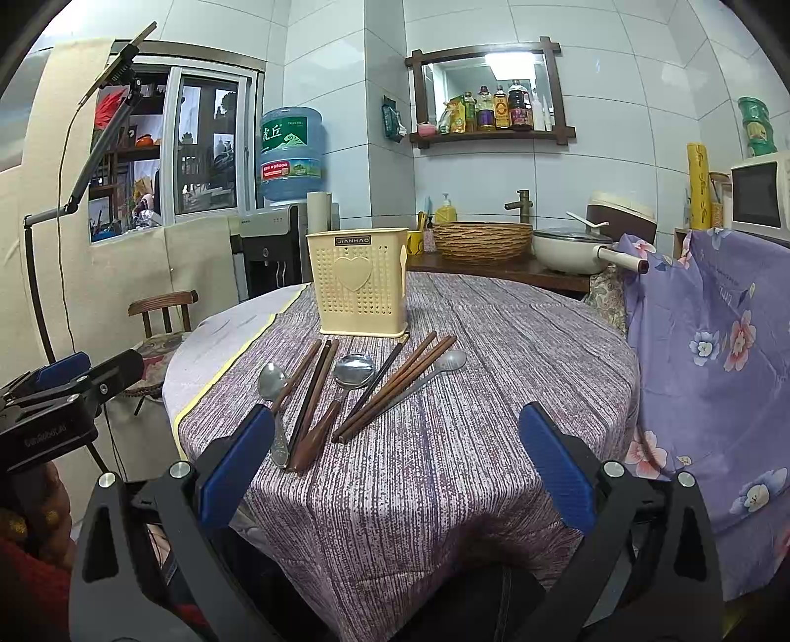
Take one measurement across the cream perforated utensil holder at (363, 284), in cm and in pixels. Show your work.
Real size ≈ 13.6 cm
Edges: (314, 283), (406, 283)
Size in pixels = 406 - 314 = 92 px
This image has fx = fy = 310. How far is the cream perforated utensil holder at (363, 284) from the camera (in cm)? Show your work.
Depth = focal length · real size / size in pixels = 310 · 13.6 / 92 = 45.8 cm
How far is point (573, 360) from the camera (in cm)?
33.3
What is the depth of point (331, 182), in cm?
115.3
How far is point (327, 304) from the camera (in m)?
0.447
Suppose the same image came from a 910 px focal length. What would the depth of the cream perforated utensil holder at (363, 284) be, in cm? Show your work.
Depth = focal length · real size / size in pixels = 910 · 13.6 / 92 = 134.5 cm
